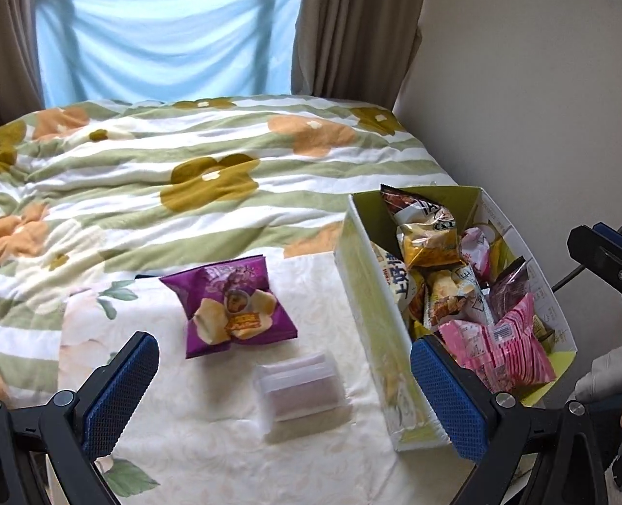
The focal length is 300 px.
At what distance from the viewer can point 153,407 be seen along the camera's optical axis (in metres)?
0.268

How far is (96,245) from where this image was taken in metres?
0.567

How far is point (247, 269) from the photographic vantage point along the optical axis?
0.336m

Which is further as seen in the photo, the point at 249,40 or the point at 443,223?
the point at 249,40

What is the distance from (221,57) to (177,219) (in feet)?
2.761

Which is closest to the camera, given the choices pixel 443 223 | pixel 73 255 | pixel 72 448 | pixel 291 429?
pixel 72 448

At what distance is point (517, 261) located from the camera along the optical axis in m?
0.329

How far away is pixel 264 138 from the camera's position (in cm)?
85.3

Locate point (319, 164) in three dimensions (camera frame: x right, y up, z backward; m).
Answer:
(0.029, 0.264, -0.871)

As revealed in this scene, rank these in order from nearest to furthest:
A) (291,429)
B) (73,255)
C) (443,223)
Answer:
(291,429) → (443,223) → (73,255)

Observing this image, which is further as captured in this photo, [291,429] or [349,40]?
[349,40]

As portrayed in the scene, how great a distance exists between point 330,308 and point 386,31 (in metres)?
1.262

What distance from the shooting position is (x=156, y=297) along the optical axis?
35.6 cm

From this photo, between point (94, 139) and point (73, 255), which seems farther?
point (94, 139)

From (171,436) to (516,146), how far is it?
1.078 meters

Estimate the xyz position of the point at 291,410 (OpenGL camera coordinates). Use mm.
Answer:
(-18, -166, -285)

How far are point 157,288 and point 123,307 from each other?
56 mm

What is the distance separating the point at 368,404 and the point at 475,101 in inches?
40.88

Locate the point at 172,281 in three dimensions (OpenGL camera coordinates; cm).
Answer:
(-15.7, -3.3, -31.4)

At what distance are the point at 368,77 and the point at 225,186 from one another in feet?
3.115

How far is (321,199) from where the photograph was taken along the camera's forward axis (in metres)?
0.783

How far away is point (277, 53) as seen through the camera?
1.101m

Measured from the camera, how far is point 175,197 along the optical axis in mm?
689
